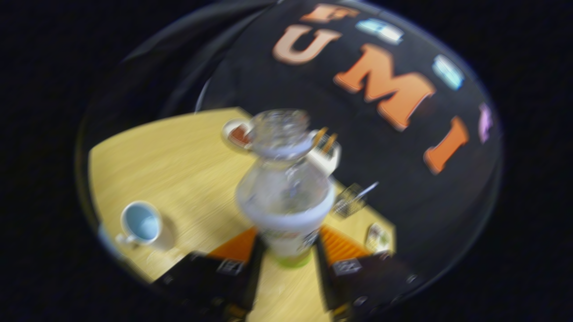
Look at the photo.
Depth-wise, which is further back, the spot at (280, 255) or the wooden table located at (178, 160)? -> the wooden table located at (178, 160)
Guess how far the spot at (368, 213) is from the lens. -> about 543 mm
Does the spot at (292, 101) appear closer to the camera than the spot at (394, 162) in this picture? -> no
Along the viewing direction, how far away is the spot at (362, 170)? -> about 566 mm
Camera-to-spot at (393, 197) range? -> about 530 mm
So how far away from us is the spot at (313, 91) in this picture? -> about 541 mm
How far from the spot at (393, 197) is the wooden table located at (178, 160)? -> about 836 mm
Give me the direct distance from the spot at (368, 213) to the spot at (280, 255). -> about 566 mm
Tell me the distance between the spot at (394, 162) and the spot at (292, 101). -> about 532 mm
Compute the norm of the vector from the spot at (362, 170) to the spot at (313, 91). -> about 435 mm
